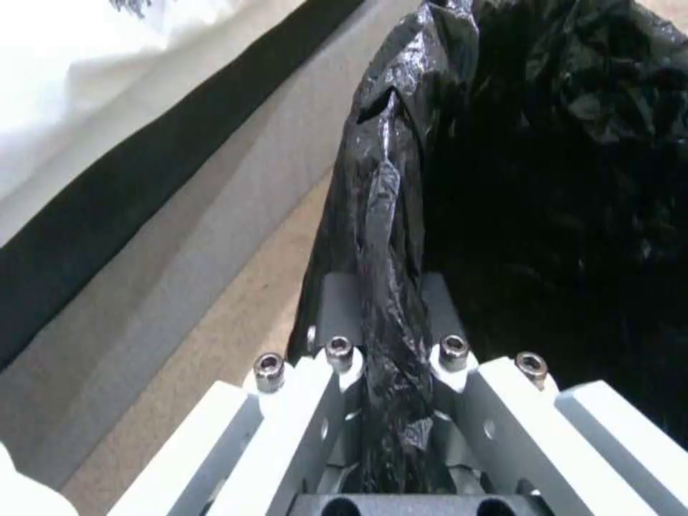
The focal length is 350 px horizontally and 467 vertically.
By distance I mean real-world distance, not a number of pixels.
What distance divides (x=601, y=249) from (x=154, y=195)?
0.364 metres

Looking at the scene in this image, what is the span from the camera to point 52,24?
184 millimetres

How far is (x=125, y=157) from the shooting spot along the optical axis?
0.294m

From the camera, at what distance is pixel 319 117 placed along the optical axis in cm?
55.9

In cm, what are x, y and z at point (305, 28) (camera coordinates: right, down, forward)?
(-5.3, -23.0, 45.8)

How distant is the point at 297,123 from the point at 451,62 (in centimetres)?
39.6

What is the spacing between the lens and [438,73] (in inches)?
5.32

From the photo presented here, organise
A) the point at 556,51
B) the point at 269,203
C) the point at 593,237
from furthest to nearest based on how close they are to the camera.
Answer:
1. the point at 269,203
2. the point at 593,237
3. the point at 556,51

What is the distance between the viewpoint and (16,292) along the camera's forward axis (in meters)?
0.278

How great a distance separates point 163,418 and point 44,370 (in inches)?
5.11

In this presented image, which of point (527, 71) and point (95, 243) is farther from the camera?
point (95, 243)

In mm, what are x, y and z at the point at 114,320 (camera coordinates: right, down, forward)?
(-242, 45, 367)

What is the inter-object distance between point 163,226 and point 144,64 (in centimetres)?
16.8

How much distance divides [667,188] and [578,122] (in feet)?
0.158

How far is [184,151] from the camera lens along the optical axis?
0.344m

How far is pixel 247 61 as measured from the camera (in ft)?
1.250

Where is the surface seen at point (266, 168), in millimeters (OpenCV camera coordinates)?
(-110, -99, 492)

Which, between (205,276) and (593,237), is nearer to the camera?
(593,237)

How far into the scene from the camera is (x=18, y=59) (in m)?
0.177

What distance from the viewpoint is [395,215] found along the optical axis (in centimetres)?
10.8

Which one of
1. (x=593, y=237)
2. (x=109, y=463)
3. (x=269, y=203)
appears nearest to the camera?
(x=593, y=237)

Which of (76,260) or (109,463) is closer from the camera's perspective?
(76,260)

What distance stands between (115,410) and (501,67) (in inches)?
18.24
